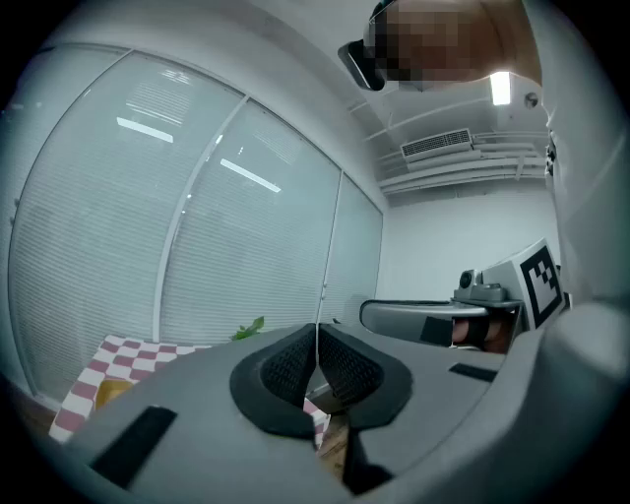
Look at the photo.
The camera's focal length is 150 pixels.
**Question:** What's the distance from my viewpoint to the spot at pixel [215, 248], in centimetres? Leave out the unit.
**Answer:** 71.1

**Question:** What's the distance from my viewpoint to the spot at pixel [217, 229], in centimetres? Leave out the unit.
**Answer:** 71.8

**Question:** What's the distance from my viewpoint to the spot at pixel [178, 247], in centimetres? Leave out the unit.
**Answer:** 58.2

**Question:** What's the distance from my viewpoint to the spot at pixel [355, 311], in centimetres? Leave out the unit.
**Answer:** 156.7

